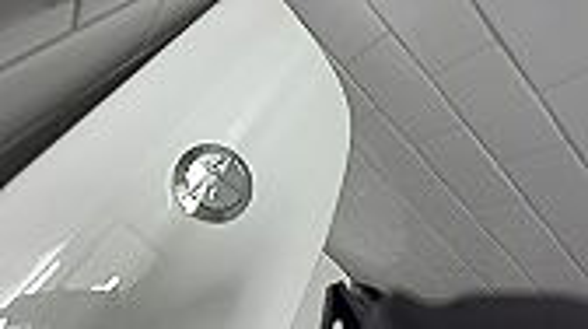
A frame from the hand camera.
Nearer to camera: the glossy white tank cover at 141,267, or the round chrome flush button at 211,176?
the glossy white tank cover
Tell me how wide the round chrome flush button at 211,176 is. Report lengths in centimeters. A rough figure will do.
6 centimeters
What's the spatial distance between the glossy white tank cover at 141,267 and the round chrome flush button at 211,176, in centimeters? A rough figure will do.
7 centimeters
